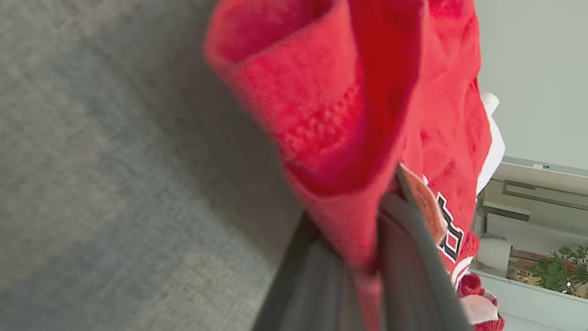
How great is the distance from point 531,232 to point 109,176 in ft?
14.11

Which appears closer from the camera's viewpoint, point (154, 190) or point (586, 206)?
point (154, 190)

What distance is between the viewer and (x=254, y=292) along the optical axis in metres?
0.13

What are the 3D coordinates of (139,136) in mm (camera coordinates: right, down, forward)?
(-31, -6, 81)

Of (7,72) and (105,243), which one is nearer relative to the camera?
(7,72)

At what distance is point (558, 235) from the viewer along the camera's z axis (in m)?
3.45

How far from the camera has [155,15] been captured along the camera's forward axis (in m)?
0.07

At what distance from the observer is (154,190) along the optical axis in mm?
88

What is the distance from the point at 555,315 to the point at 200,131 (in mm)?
3600

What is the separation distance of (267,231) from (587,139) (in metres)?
0.83

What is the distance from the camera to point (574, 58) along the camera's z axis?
592 millimetres

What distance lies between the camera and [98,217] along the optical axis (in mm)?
81

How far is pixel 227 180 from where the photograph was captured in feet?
0.34

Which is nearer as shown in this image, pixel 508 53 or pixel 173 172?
pixel 173 172

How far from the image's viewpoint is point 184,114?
8.8cm

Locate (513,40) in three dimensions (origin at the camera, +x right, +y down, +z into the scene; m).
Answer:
(0.391, -0.222, 0.622)
